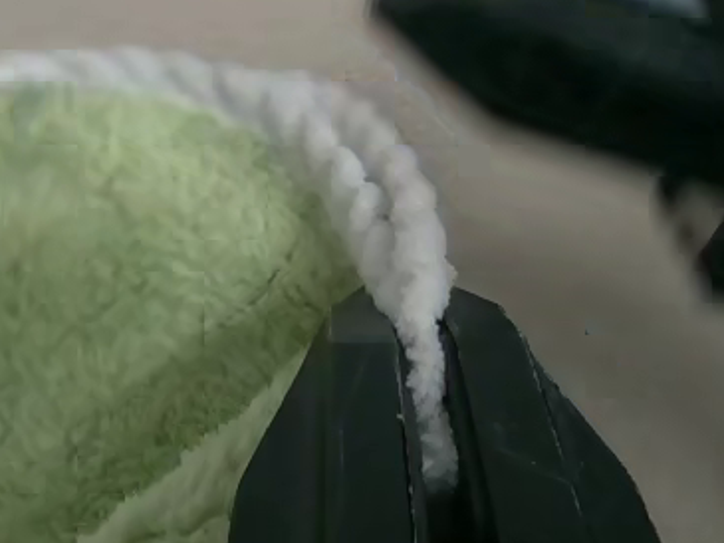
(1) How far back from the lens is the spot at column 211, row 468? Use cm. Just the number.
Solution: 8.0
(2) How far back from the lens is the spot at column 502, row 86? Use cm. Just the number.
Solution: 12.5
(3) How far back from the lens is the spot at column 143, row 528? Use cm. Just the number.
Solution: 7.5
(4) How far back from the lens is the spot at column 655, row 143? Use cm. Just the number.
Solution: 13.0
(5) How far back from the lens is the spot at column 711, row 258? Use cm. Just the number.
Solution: 13.8
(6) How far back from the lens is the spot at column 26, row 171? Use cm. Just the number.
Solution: 10.3
